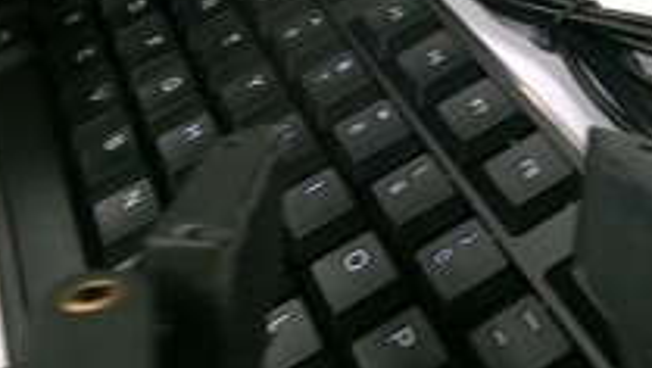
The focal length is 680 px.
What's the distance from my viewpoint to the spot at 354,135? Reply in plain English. I'd estimate 15.3 cm.
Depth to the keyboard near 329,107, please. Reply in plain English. It's 16.0 cm away.
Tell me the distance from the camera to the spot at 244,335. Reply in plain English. That's 7.8 cm.
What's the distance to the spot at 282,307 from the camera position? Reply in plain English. Roughly 13.6 cm.
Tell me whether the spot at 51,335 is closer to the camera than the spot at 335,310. yes
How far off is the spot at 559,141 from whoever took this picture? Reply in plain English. It's about 14.0 cm away.
